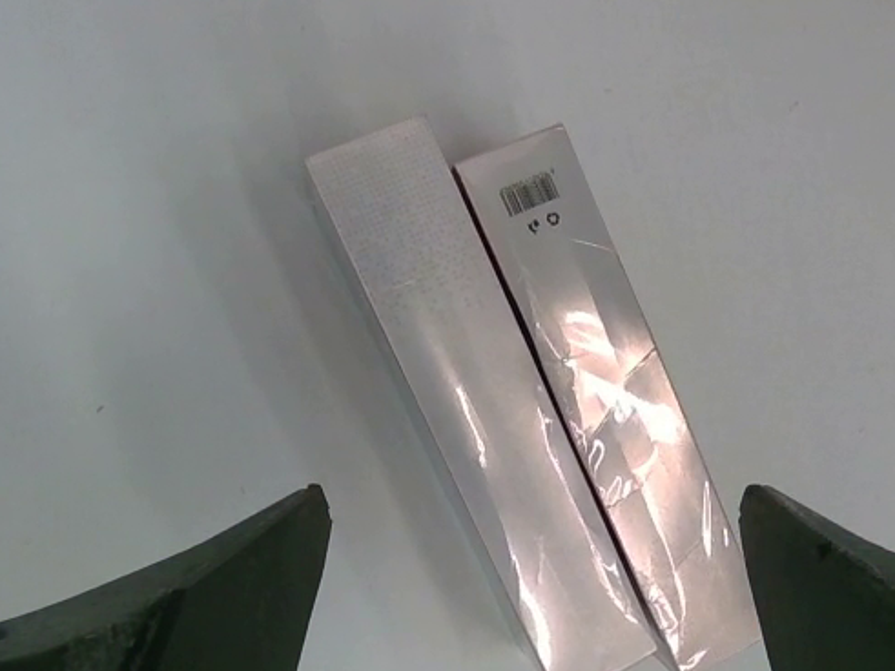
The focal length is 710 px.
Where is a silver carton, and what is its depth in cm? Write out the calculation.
Pixel: (527, 190)
Edge pixels: (508, 147), (726, 654)
Size in the image = sqrt((726 - 508)^2 + (654 - 147)^2) = 552 px
Real size ≈ 19.4 cm
Depth = focal length * real size / size in the image = 710 * 19.4 / 552 = 25.0 cm
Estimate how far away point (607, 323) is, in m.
0.243
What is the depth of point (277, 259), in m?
0.267
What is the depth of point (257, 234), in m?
0.265
